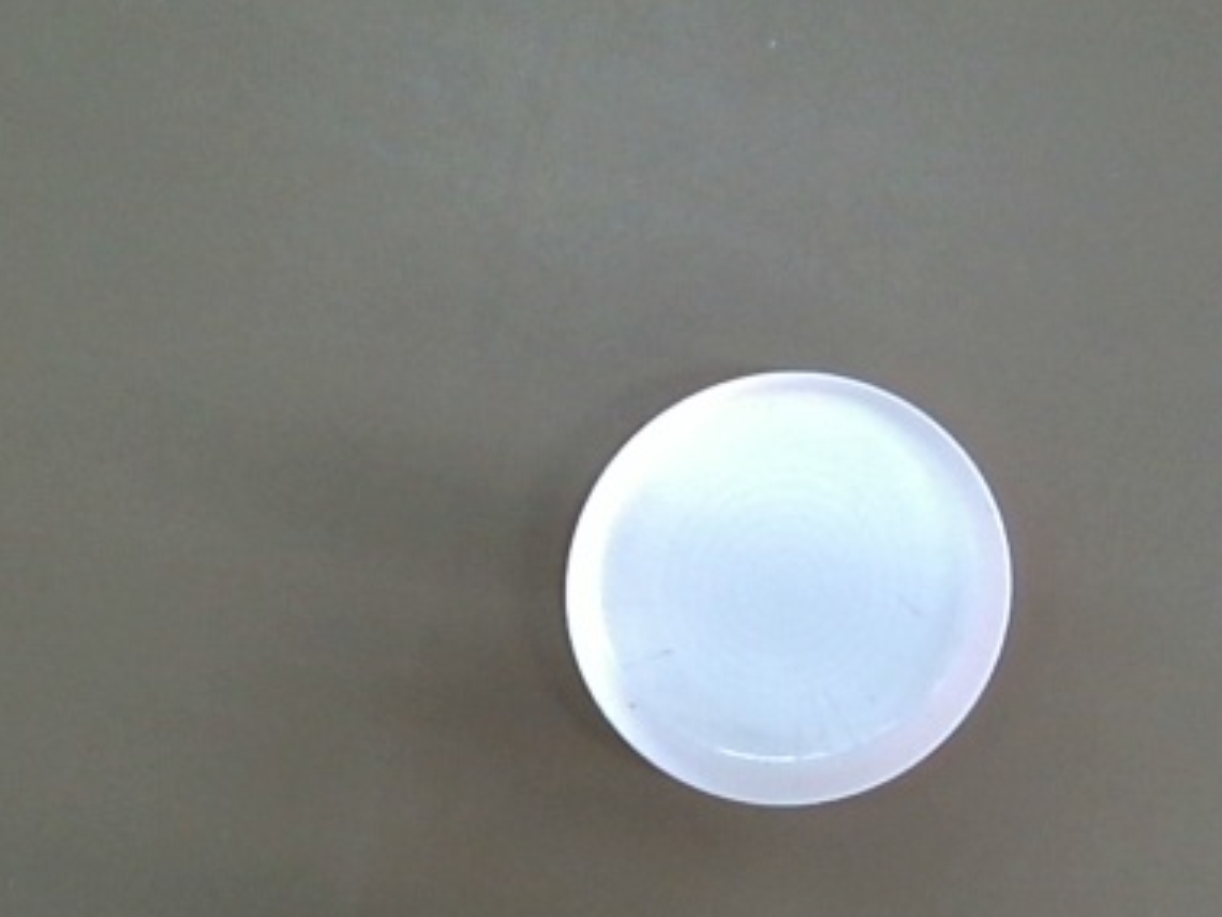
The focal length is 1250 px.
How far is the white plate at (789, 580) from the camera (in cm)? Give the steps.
Actual size ≈ 18.5 cm
Edges: (567, 588), (1011, 588)
Apparent size = 1011 - 567 = 444 px
Distance from the camera = focal length * actual size / apparent size = 1250 * 18.5 / 444 = 52.1 cm
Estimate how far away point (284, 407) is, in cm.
51.1
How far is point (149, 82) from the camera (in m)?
0.486
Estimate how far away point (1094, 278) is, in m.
0.509
